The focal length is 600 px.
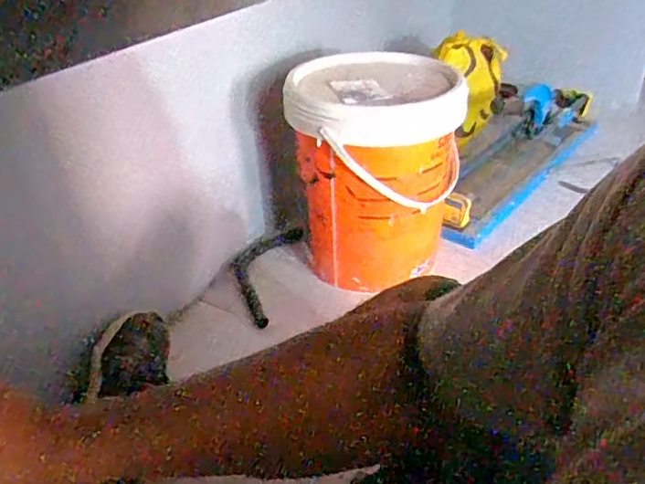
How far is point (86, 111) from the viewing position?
0.981 metres

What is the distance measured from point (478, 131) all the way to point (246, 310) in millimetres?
820

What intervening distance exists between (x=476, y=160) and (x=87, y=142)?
96.6 centimetres

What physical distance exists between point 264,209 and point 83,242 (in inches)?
13.41

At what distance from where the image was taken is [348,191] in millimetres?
973

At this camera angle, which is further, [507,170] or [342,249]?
[507,170]

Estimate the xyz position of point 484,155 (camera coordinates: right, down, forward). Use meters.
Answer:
(0.423, -0.225, 1.553)

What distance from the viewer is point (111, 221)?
1.102 meters

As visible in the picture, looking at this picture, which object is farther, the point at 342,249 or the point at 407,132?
the point at 342,249

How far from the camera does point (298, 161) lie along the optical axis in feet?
3.404

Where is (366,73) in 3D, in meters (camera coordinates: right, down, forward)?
(0.087, -0.330, 1.164)

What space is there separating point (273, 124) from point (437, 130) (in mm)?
273

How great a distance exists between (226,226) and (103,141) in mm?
265

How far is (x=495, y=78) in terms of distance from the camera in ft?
4.886

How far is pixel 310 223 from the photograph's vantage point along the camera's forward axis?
3.663 ft

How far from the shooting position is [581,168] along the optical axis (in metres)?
1.467

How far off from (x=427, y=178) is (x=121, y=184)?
54.4 centimetres

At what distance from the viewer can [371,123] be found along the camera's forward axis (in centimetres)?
92.1

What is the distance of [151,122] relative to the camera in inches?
39.91

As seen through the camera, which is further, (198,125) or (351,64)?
(351,64)

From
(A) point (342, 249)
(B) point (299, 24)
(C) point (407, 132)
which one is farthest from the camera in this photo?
(B) point (299, 24)

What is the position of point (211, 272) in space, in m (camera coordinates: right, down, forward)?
(-0.220, 0.061, 1.178)

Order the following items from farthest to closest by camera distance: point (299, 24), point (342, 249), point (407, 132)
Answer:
point (299, 24) > point (342, 249) > point (407, 132)
